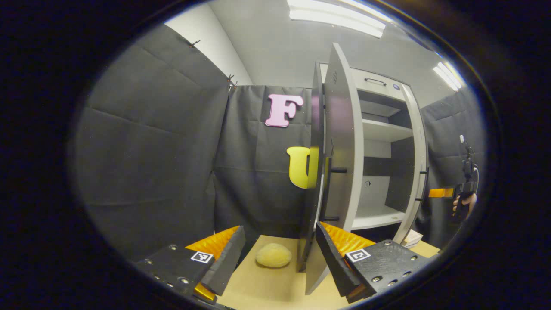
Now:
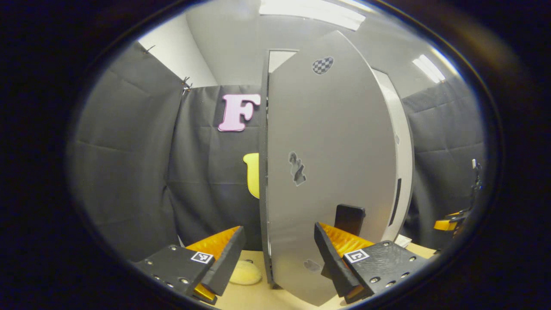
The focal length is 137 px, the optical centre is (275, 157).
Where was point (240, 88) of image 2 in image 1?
[283, 90]
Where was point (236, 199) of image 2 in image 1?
[277, 185]
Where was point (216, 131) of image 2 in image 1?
[263, 126]
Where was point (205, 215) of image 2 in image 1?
[245, 199]
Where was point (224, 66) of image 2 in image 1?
[261, 67]
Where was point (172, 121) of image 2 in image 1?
[221, 113]
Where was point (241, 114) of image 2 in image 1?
[285, 112]
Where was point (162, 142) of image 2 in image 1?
[212, 131]
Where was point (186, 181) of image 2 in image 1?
[232, 166]
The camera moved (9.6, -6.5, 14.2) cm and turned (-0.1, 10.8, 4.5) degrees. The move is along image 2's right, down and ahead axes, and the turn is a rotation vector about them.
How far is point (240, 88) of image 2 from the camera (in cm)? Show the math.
Same point in image 1: (283, 90)
Lens distortion: too large to triangulate
Depth by eye ≈ 95.9 cm
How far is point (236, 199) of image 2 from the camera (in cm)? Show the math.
Same point in image 1: (277, 185)
Lens distortion: too large to triangulate
Depth by eye ≈ 78.3 cm
